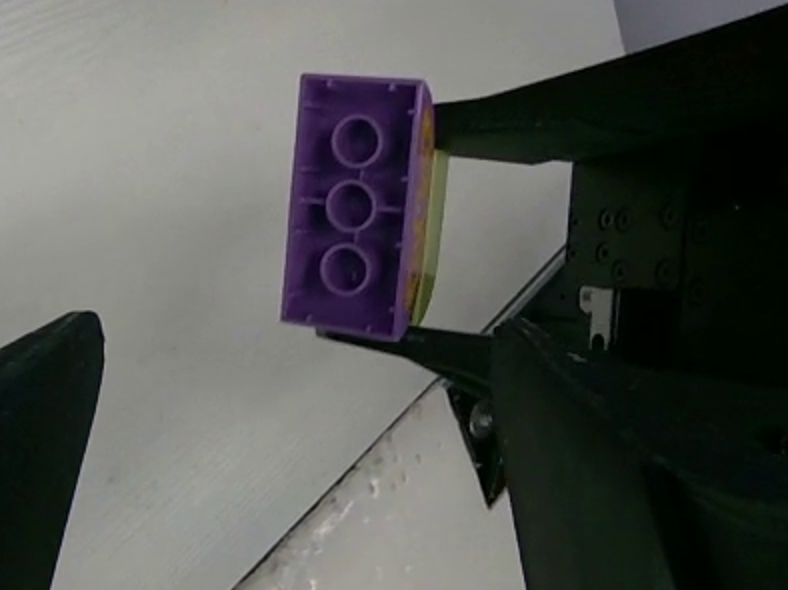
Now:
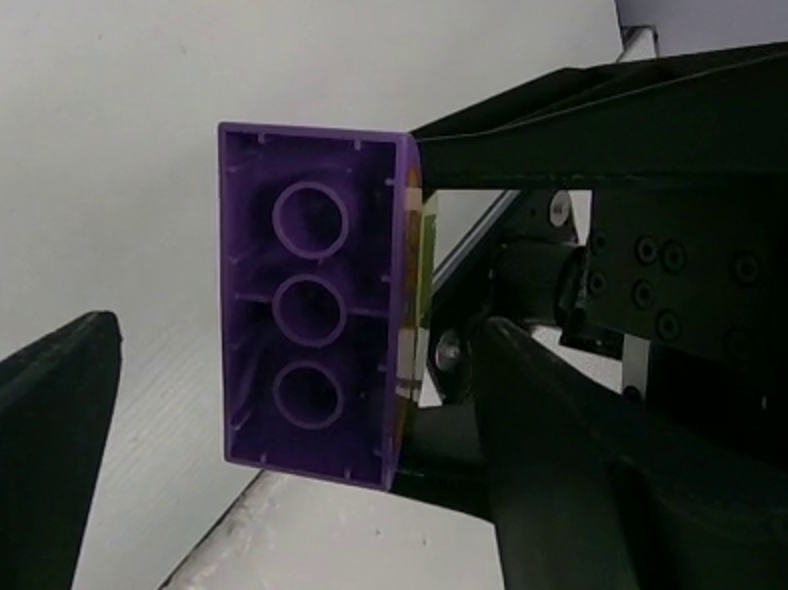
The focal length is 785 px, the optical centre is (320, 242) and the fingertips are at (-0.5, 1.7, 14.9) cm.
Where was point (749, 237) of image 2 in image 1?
[672, 194]
